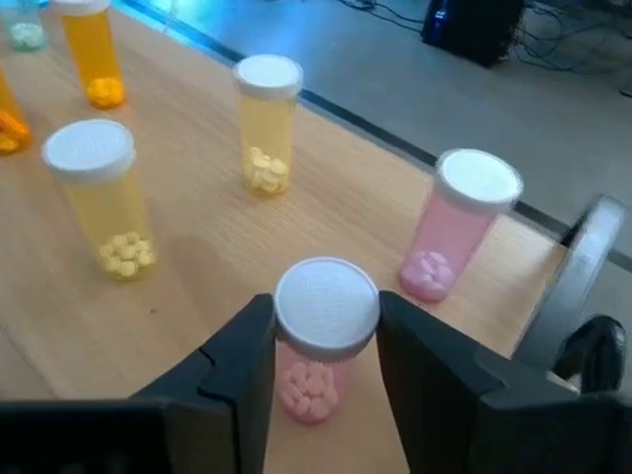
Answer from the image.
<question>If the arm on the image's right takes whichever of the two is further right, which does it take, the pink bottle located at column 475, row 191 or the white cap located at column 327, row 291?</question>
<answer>the pink bottle</answer>
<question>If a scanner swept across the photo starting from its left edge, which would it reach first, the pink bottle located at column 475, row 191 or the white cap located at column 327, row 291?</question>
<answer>the white cap</answer>
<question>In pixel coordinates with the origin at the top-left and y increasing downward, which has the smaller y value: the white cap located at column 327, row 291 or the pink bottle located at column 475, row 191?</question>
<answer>the pink bottle</answer>
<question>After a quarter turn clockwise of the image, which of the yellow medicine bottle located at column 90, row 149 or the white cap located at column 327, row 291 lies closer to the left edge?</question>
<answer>the white cap</answer>
